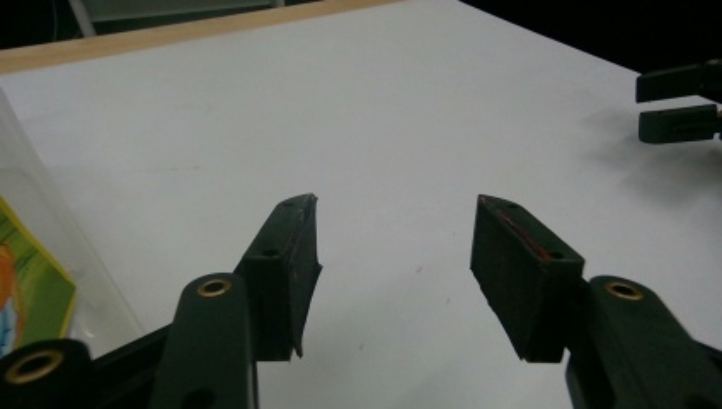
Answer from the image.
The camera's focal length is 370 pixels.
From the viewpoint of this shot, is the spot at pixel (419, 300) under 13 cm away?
no
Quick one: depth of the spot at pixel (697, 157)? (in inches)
12.0 in
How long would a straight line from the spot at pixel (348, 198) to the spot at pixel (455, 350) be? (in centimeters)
10.7 cm
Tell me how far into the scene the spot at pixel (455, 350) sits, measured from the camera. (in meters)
0.171 m
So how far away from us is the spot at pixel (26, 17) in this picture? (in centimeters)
130.2 cm
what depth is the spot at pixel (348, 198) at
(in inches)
9.1 in
